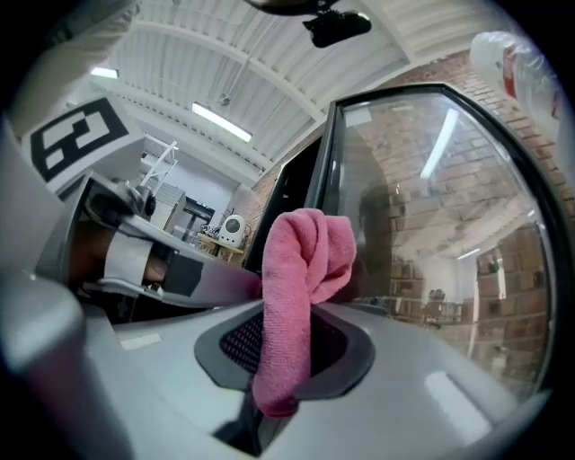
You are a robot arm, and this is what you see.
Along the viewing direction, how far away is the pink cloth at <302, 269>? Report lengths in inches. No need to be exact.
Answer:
3 inches
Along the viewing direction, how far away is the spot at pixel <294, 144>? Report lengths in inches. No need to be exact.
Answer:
81 inches
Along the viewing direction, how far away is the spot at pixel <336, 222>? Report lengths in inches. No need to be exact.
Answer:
4 inches
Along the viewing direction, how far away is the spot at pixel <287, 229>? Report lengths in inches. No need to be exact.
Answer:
4 inches
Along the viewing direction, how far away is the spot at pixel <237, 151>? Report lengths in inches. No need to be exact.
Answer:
108 inches
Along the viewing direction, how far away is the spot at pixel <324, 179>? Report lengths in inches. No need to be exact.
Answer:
7 inches
